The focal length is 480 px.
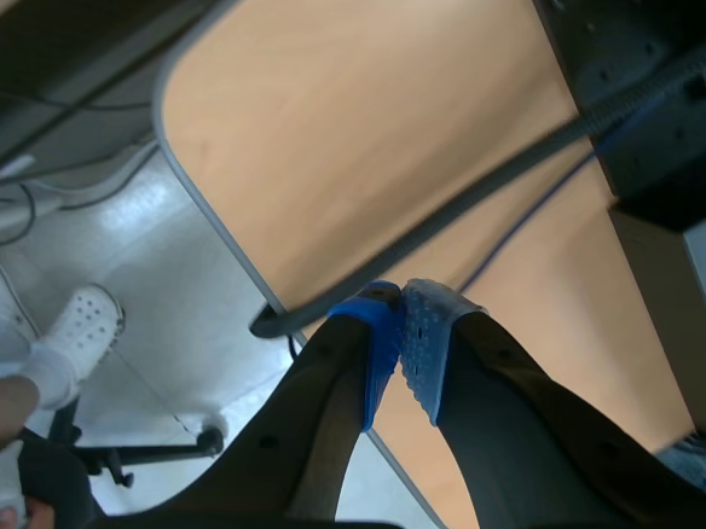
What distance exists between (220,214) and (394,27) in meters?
0.160

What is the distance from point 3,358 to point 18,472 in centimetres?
53.2

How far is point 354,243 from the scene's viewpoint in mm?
328

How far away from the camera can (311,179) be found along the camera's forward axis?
0.314 meters

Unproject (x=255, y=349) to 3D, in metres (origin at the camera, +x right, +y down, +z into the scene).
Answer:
(-0.232, 0.204, 1.133)

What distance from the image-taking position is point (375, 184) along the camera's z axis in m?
0.317

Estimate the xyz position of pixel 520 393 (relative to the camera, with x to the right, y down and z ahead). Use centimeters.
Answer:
(2.7, 2.1, 7.7)

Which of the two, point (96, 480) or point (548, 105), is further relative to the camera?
point (96, 480)

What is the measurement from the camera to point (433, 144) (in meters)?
0.311

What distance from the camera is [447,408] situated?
0.349 feet

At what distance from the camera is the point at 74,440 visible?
107.2 cm

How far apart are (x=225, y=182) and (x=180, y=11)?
0.841 ft

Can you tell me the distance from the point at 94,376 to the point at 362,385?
48.37 inches

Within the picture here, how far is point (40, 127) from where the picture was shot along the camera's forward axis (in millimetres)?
530

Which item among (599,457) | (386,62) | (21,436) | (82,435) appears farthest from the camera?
(82,435)

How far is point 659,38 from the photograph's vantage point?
0.292m
